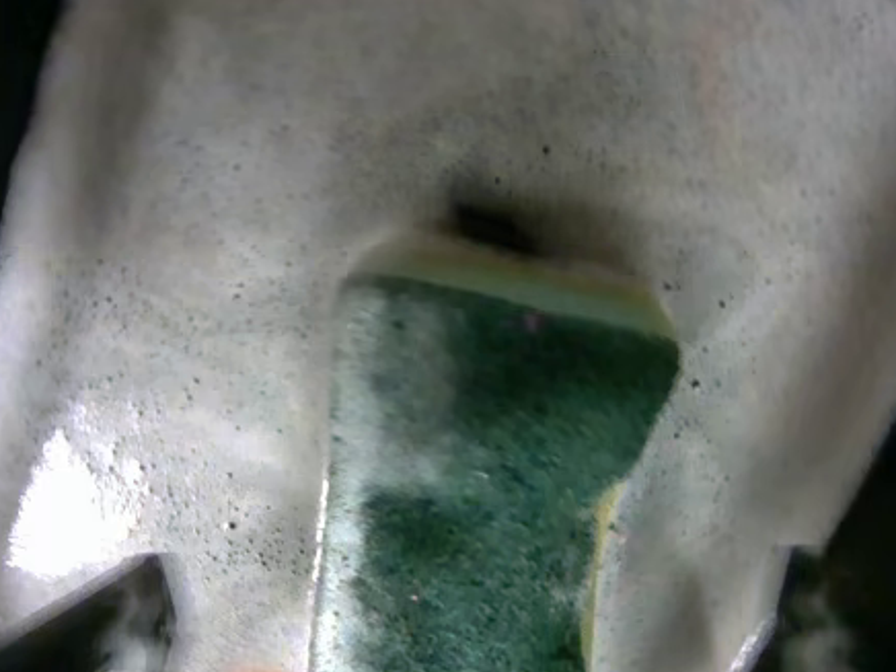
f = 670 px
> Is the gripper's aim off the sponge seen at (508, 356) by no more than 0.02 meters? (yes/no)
no
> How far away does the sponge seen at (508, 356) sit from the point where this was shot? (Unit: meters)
around 0.089 meters
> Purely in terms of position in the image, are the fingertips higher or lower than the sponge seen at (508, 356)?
lower
